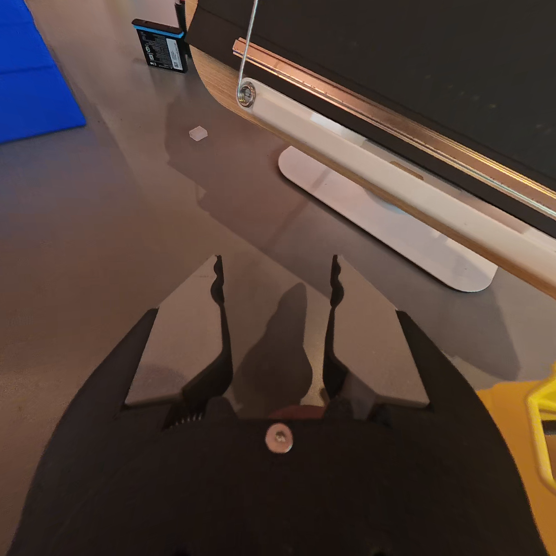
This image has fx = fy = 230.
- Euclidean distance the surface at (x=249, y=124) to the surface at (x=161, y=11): 30.6 cm
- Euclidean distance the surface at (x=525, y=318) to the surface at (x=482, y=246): 14.4 cm
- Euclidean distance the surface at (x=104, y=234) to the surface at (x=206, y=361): 17.8 cm
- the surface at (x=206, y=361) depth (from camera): 7.0 cm
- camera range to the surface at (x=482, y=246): 10.6 cm
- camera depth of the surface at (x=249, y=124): 26.7 cm
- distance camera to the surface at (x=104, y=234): 18.8 cm
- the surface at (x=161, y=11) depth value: 36.9 cm
